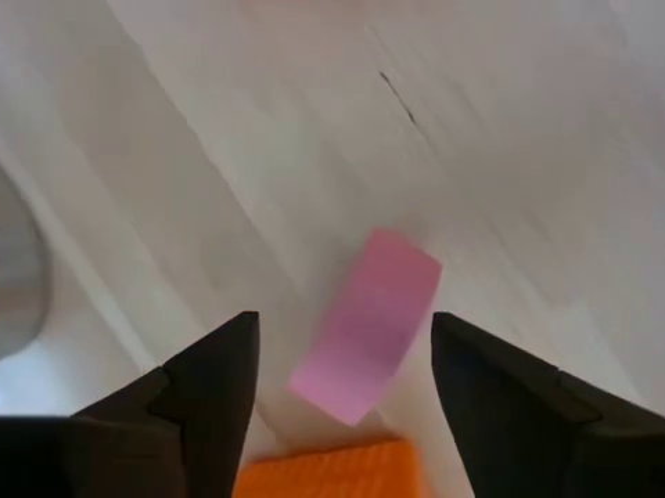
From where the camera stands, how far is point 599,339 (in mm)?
171

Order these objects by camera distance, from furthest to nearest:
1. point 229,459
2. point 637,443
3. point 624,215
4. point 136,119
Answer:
point 136,119, point 624,215, point 229,459, point 637,443

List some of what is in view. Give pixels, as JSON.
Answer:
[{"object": "pink tape roll", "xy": [367, 325]}]

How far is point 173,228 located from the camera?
19.0 centimetres

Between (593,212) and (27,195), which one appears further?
(27,195)

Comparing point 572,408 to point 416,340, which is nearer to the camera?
point 572,408

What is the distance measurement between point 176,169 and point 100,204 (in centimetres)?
4.2

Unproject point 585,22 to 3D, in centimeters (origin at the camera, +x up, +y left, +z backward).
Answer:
(7.1, -7.9, -14.6)

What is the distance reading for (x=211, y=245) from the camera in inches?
7.46

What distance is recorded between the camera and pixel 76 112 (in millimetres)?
184

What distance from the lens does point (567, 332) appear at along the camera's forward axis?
0.173 meters

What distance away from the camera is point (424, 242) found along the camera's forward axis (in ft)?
0.568

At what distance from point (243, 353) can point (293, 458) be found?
0.481ft

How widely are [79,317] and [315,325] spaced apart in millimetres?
119

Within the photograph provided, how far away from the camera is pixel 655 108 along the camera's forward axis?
0.149m

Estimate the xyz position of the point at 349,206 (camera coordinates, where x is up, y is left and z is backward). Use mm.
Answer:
(16, -6, -175)

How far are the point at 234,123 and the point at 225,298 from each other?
7.4 cm

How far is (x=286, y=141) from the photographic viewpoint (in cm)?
17.2
